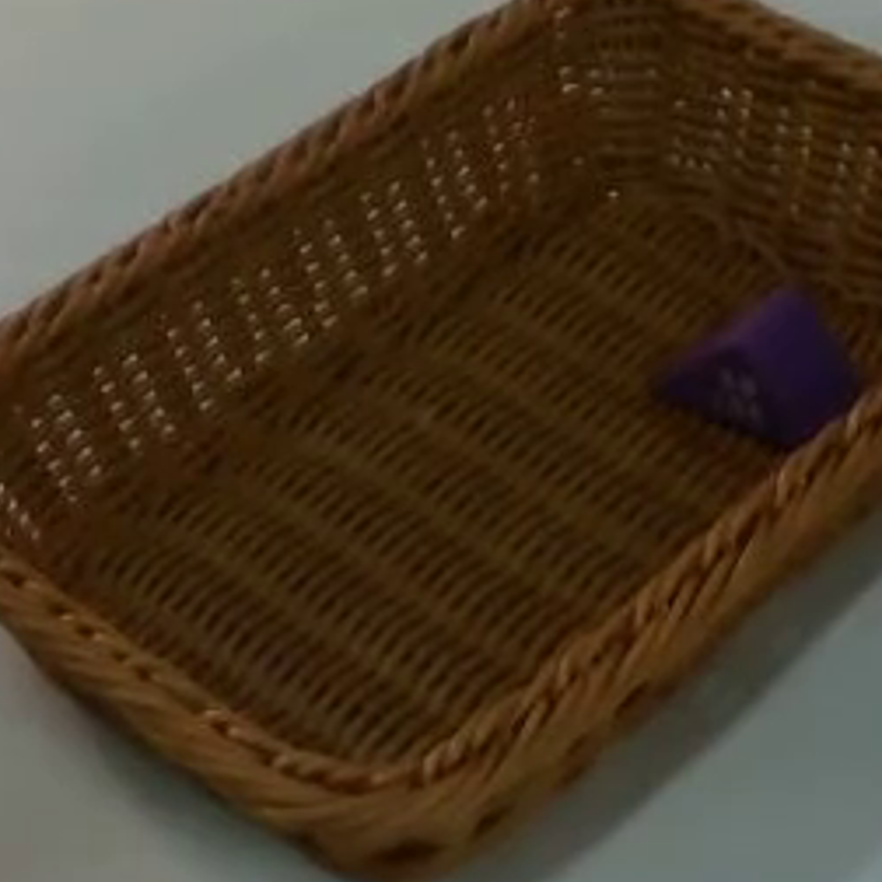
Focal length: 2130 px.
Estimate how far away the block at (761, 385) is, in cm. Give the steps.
Physical span ≈ 3.8 cm
Endpoints: (715, 418), (833, 336)
Span in pixels = sqrt((833 - 715)^2 + (418 - 336)^2) = 144 px
Depth = focal length * physical span / span in pixels = 2130 * 3.8 / 144 = 56.2 cm
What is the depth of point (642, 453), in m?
0.575
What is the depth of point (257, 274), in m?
0.578
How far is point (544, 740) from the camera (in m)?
0.440
